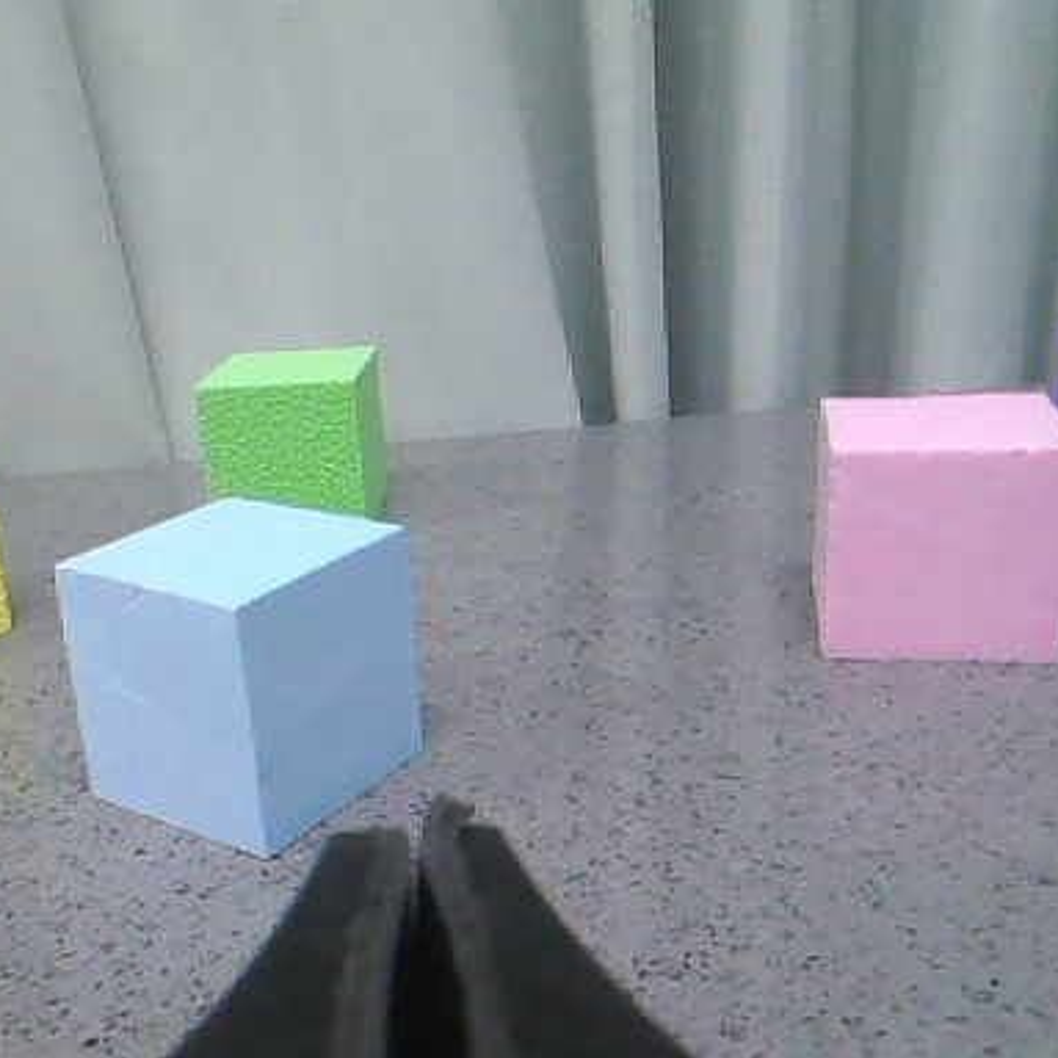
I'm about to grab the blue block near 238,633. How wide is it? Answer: Around 8.2 centimeters.
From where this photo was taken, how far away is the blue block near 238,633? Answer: Around 28.3 centimeters.
